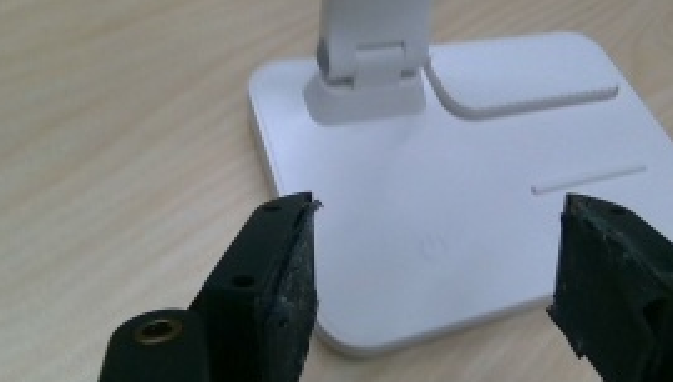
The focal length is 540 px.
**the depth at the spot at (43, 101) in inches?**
Roughly 9.0 in.

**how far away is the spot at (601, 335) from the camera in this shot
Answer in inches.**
Approximately 3.3 in.

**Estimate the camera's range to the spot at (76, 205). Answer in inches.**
It's 7.8 in away.

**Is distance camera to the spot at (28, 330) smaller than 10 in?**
yes

